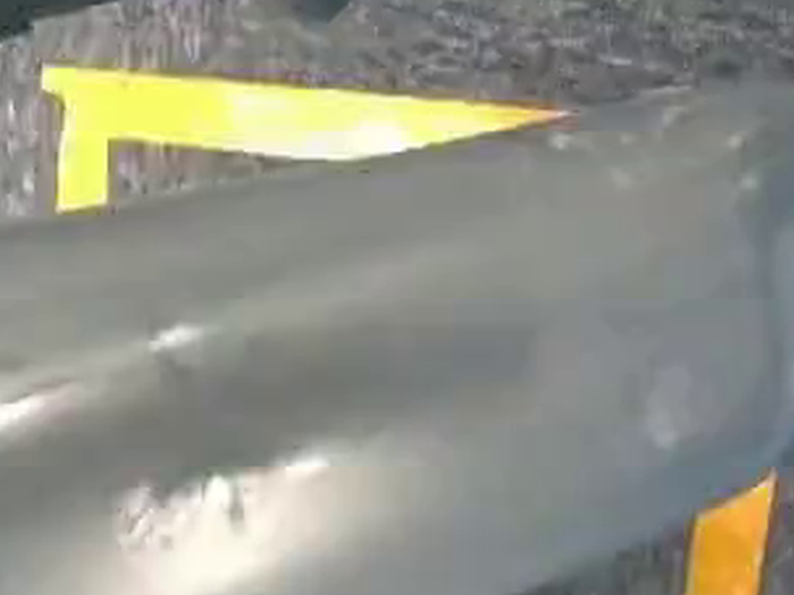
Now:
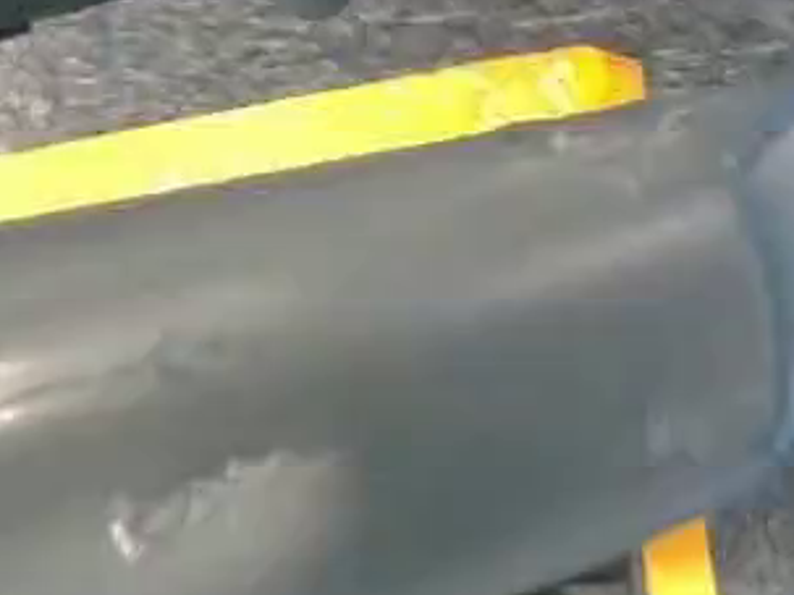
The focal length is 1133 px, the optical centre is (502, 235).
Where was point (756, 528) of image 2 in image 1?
out of view
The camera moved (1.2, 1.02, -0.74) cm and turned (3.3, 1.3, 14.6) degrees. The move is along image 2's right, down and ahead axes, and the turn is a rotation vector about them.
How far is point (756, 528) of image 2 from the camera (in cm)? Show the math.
Match in image 1: out of view, so can't triangulate
Estimated depth ≈ 12.5 cm
